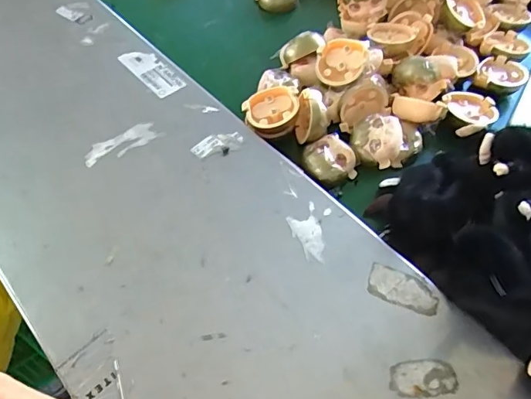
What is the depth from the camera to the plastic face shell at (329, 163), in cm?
42.2
